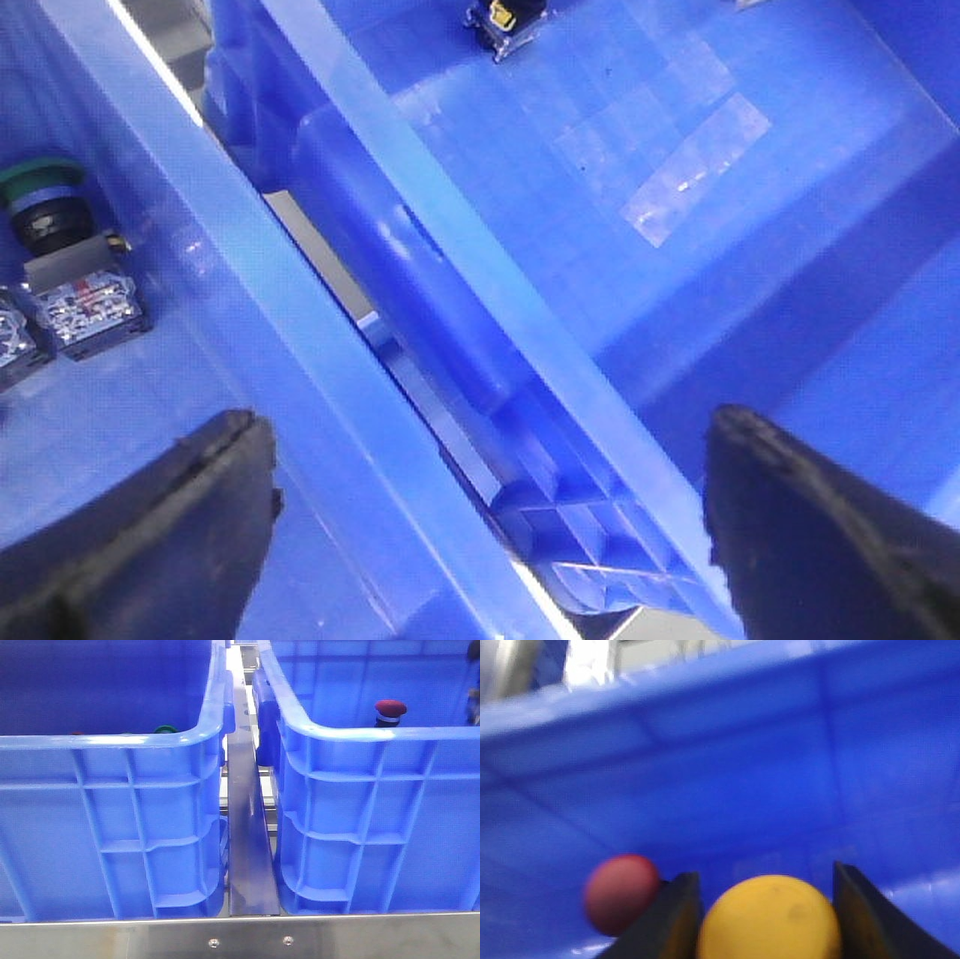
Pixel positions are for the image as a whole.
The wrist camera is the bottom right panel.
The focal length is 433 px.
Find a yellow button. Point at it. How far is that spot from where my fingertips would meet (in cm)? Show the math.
Where the fingertips would meet: at (766, 901), depth ≈ 11.7 cm
Yellow button: at (769, 939), depth ≈ 9.2 cm
Forward = object depth − fingertip depth = 9.2 − 11.7 = -2.5 cm
Right of the fingertips ≈ 0.0 cm
Down from the fingertips ≈ 0.1 cm
Total distance = √(forward² + right² + down²) = √((-2.5)² + 0.0² + 0.1²) = 2.5 cm
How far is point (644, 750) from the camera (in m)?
0.19
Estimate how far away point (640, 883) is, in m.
0.20
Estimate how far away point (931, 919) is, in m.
0.26
